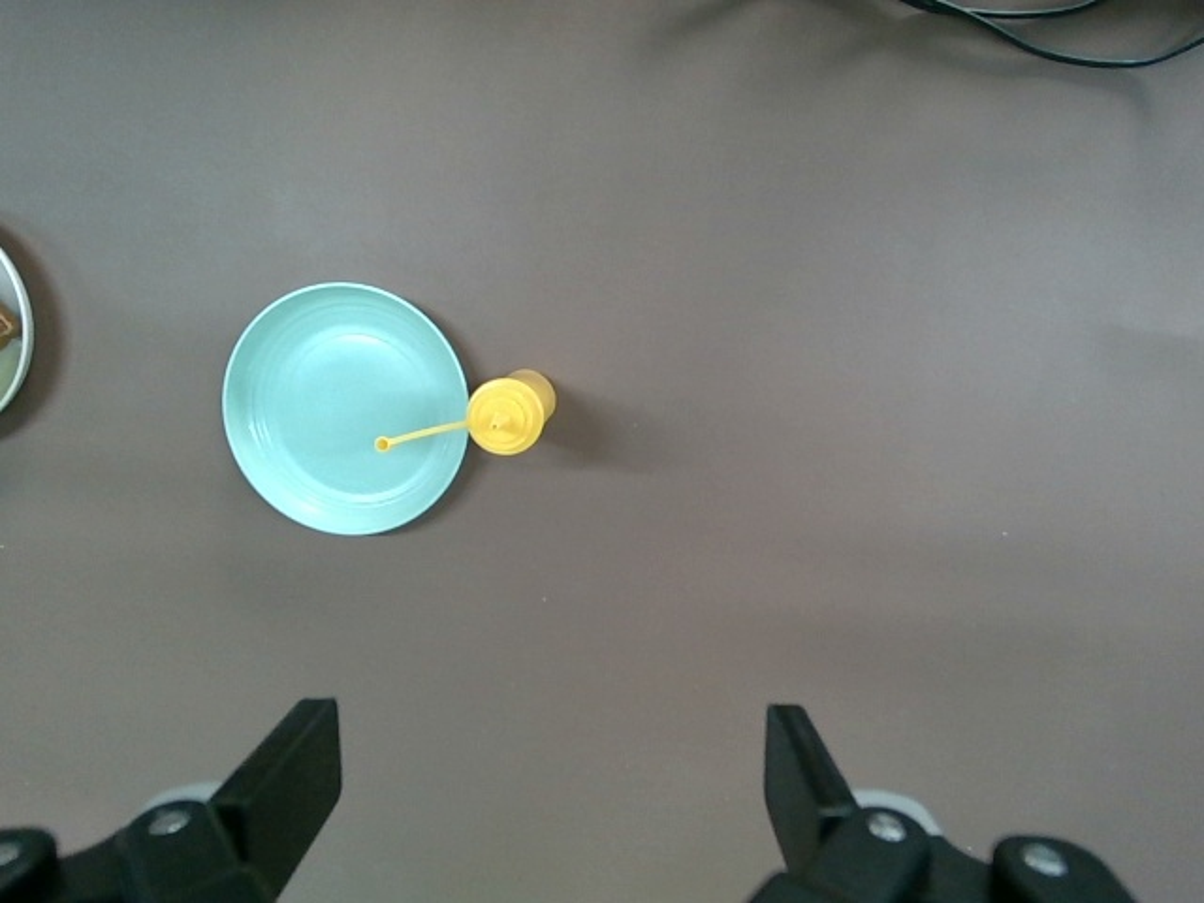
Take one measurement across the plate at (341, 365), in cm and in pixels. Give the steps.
True size ≈ 19.8 cm
Edge pixels: (345, 283), (345, 533)
Apparent size = 533 - 283 = 250 px
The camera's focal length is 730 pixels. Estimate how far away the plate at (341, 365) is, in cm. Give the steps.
Distance from the camera = focal length * true size / apparent size = 730 * 19.8 / 250 = 57.8 cm
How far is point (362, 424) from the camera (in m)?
0.591
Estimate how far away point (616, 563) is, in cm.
60.4
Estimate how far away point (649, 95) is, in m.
0.551
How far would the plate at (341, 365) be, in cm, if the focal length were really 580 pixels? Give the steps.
Distance from the camera = focal length * true size / apparent size = 580 * 19.8 / 250 = 45.9 cm
